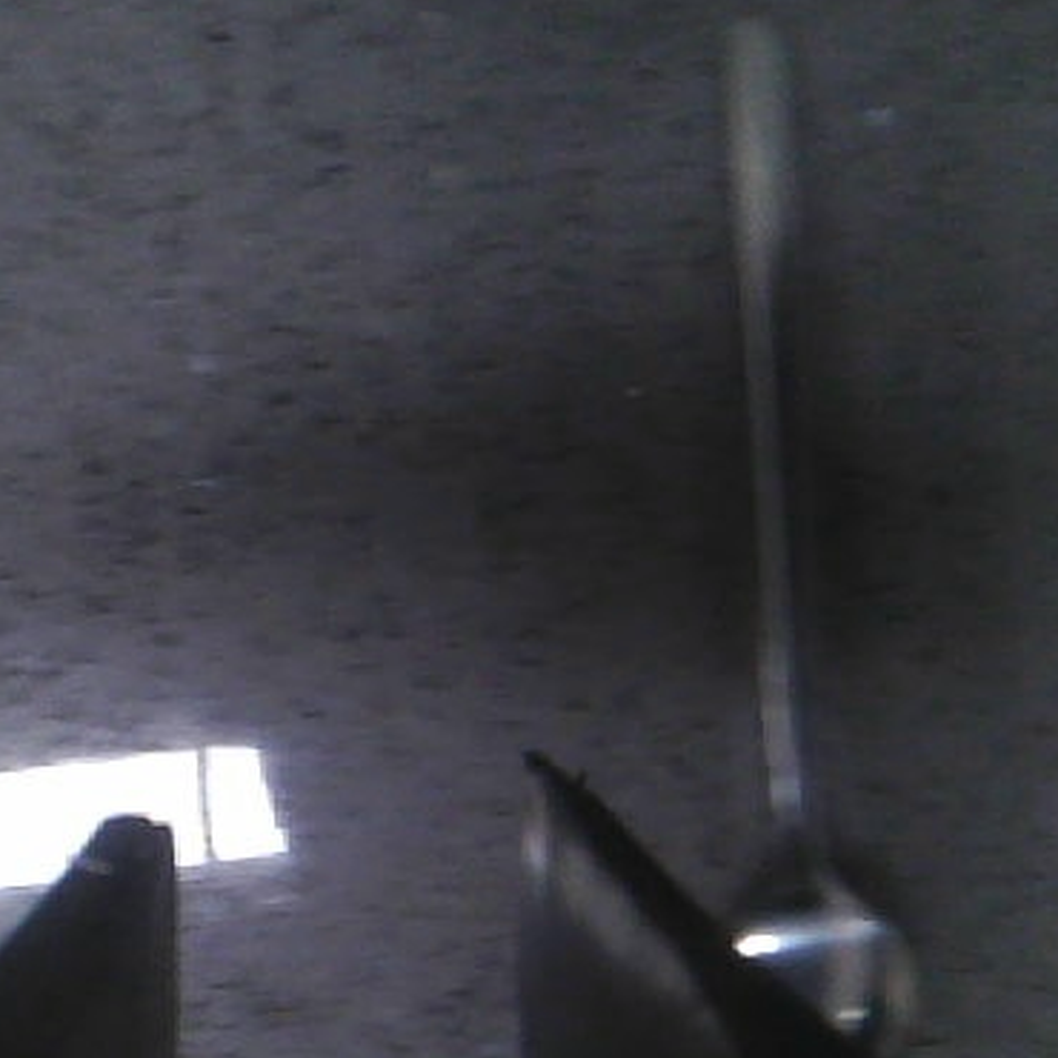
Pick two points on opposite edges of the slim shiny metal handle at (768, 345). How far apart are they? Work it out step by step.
Physical size ≈ 13.3 cm
Endpoints: (755, 21), (789, 832)
Size in the image = √((789 - 755)² + (832 - 21)²) = 812 px
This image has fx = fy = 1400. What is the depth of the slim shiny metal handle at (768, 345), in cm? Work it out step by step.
Distance from the camera = focal length · physical size / size in the image = 1400 · 13.3 / 812 = 22.9 cm
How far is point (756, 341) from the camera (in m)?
0.231
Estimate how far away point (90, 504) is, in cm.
23.2
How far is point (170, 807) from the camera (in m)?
0.235
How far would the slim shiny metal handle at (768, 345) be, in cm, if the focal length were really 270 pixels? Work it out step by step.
Distance from the camera = focal length · physical size / size in the image = 270 · 13.3 / 812 = 4.4 cm
